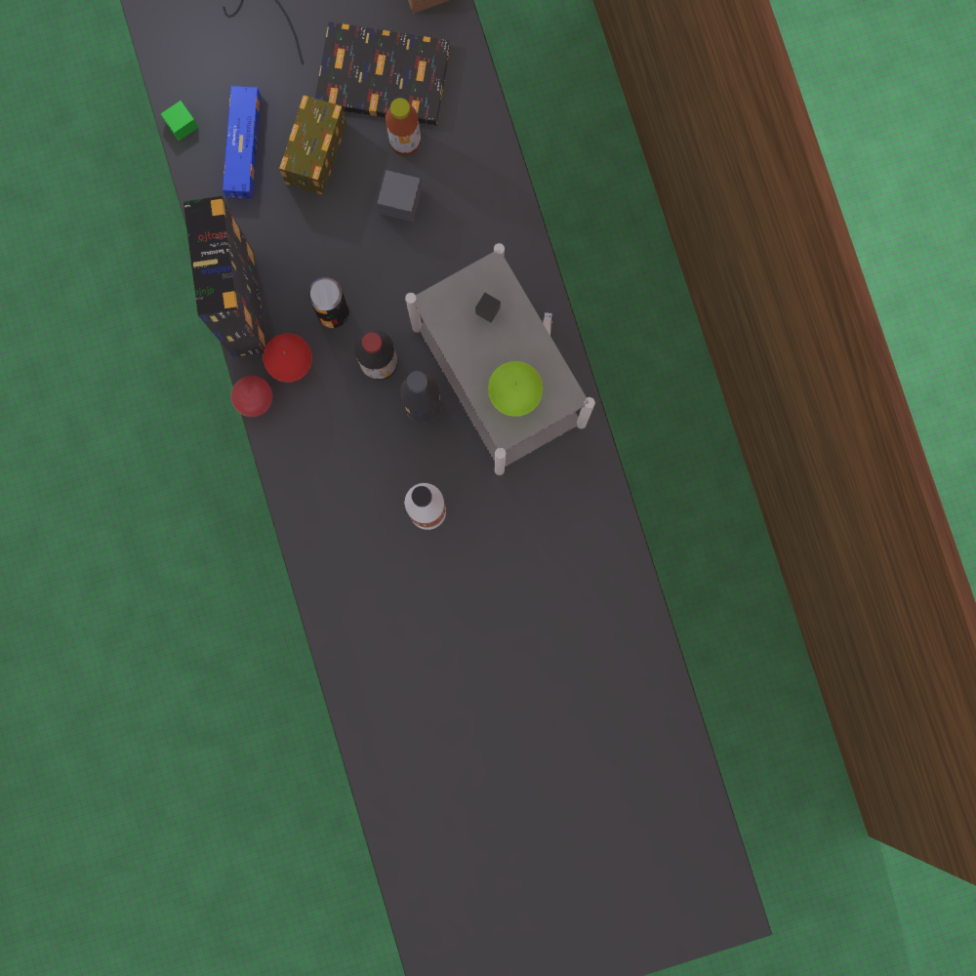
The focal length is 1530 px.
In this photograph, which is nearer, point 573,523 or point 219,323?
point 219,323

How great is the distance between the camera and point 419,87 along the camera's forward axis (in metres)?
2.542

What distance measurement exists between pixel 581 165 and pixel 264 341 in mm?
987

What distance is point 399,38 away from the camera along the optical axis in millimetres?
2552

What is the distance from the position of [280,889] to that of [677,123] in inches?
65.51

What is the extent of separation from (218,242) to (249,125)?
38.3 centimetres

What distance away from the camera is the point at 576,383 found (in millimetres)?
2299

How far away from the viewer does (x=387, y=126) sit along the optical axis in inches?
96.36

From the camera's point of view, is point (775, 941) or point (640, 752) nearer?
point (640, 752)

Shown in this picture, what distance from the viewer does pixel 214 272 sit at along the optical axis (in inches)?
87.33

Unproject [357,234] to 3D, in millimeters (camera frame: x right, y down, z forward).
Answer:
(-216, -420, 2537)

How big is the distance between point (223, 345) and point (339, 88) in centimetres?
48.6

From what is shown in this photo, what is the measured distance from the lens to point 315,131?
2476mm

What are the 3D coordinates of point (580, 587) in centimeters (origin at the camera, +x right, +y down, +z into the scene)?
(14.9, 16.0, 247.1)

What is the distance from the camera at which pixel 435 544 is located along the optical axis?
8.133ft

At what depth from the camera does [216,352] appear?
3.150m

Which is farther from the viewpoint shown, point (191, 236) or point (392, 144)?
point (392, 144)

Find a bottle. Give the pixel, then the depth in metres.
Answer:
(376,354), 2.377 metres
